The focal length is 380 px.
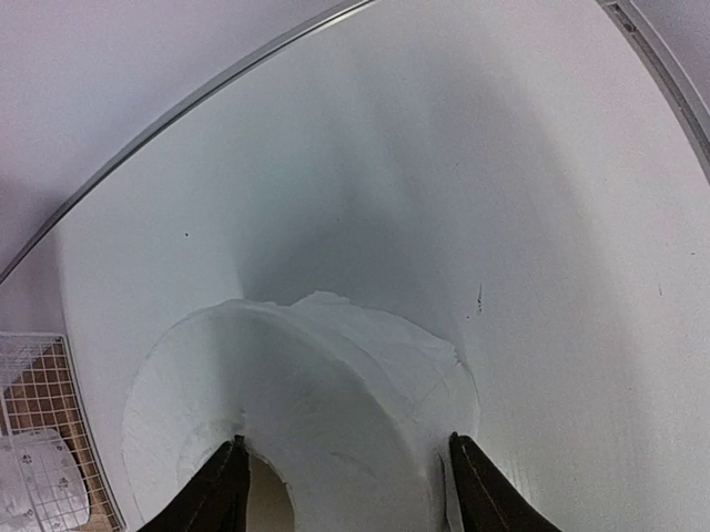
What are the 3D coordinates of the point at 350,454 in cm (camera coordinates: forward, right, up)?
(7.9, 0.1, -4.3)

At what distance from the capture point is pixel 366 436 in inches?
3.10

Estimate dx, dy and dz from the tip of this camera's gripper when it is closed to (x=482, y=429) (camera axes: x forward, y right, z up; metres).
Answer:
(0.068, 0.064, -0.025)

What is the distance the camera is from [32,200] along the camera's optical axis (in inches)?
12.41

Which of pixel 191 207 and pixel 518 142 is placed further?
pixel 191 207

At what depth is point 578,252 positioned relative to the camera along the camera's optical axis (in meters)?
0.154

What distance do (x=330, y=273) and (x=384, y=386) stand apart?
0.395ft

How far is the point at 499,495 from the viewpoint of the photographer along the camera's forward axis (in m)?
0.064

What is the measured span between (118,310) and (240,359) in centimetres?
23.1

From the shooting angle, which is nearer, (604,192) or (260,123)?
(604,192)

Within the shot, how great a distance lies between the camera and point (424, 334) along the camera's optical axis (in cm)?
17.6

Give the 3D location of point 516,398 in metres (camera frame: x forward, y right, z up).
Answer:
(0.157, 0.078, -0.061)

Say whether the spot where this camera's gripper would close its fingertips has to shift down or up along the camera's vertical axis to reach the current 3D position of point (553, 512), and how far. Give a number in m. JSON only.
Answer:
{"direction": "down", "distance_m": 0.068}

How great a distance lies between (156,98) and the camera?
26.5 centimetres

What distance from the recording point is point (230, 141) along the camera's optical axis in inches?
9.36

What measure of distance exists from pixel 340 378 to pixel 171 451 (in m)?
0.066

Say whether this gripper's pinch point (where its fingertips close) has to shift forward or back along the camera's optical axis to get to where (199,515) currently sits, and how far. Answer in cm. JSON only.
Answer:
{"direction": "back", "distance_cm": 3.4}

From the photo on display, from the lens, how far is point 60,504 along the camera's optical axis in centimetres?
22.4

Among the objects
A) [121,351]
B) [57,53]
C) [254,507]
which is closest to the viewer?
[254,507]

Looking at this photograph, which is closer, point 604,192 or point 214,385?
point 214,385

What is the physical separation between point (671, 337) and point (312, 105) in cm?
23.2

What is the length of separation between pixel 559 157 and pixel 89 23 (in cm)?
29.4

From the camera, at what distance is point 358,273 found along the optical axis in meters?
0.193

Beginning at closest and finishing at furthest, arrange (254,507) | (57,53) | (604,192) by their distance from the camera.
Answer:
1. (254,507)
2. (604,192)
3. (57,53)

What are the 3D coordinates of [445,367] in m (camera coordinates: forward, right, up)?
(0.165, 0.044, -0.046)

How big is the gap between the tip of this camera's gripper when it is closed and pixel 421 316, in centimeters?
9.7

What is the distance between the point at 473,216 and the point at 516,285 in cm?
3.9
